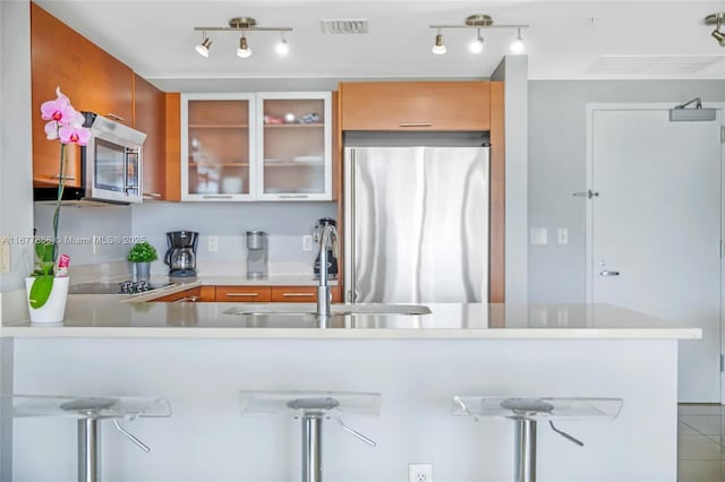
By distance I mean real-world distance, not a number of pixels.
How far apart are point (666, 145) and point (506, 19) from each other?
6.29 feet

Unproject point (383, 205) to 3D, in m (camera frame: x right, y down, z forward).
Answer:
(0.14, -0.23, 3.71)

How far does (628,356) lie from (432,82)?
7.82ft

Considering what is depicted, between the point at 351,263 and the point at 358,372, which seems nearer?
the point at 358,372

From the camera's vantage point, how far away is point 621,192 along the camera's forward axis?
13.8 feet

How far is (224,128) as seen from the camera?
4102 millimetres

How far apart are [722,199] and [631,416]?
2891 millimetres

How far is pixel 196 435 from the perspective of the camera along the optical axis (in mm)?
2055

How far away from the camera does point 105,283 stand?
3.78 meters

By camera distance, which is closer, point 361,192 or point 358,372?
point 358,372

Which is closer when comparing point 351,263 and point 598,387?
point 598,387

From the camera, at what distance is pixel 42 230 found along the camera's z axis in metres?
3.12

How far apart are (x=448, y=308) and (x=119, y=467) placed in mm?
1394

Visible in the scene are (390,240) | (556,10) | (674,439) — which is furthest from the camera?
(390,240)

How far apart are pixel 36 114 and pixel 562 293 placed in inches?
138

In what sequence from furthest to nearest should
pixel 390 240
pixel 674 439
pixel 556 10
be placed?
pixel 390 240, pixel 556 10, pixel 674 439

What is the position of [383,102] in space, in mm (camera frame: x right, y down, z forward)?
(139, -923, 3812)

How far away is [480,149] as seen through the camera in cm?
371

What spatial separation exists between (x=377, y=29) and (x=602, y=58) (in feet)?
5.10

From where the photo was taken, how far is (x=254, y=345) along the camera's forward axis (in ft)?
6.73

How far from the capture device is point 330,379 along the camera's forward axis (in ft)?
6.75

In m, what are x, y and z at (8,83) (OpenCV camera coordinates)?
(-1.44, -0.64, 2.33)

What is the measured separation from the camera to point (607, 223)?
13.9 ft
